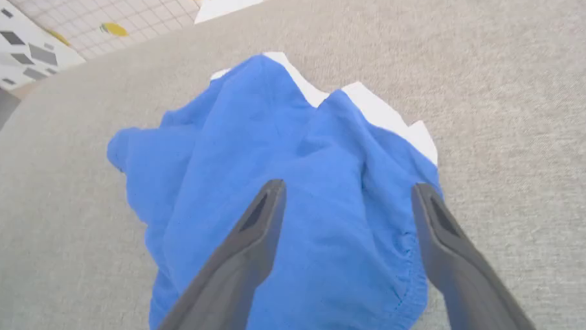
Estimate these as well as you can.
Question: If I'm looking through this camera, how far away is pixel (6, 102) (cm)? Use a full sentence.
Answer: Relative to the camera, pixel (6, 102) sits at a depth of 169.2 cm.

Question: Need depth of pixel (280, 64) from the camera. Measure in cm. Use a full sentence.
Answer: Pixel (280, 64) appears at a camera distance of 24.1 cm.

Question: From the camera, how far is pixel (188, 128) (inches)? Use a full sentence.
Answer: Seen from the camera, pixel (188, 128) lies at a depth of 9.5 in.

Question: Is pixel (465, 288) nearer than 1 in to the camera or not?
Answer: no

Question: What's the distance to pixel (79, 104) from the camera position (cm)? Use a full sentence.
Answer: The range from the camera to pixel (79, 104) is 44.4 cm.

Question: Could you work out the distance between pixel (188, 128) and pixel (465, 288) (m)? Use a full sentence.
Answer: distance from pixel (188, 128) to pixel (465, 288) is roughly 0.215 m

